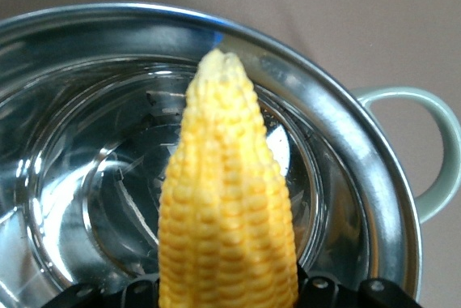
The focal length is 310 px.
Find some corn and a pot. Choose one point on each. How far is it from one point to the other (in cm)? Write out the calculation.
Corn: pixel (227, 258), depth ≈ 8.9 cm
Pot: pixel (95, 77), depth ≈ 15.3 cm
Offset across the image ≈ 9.6 cm
Depth offset = 15.3 − 8.9 = 6.4 cm
Total distance = √(offset across the image² + depth offset²) = √(9.6² + 6.4²) = 11.5 cm
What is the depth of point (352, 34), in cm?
24.6
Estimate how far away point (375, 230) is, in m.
0.143
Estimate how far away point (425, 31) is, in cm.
25.1
